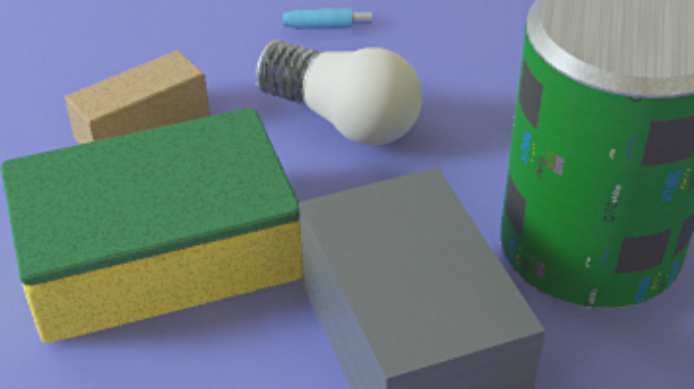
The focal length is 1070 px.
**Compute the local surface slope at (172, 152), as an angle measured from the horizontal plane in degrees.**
~0°

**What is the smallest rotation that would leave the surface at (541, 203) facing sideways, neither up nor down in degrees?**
~0°

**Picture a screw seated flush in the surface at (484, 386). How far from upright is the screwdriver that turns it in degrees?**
~90°

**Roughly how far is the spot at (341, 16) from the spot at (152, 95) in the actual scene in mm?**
~121 millimeters

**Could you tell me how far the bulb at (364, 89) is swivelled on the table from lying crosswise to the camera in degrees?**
~27°

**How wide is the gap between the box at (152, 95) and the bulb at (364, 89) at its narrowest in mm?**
~23 millimeters

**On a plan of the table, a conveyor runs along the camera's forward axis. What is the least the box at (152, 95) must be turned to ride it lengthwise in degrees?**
~54°

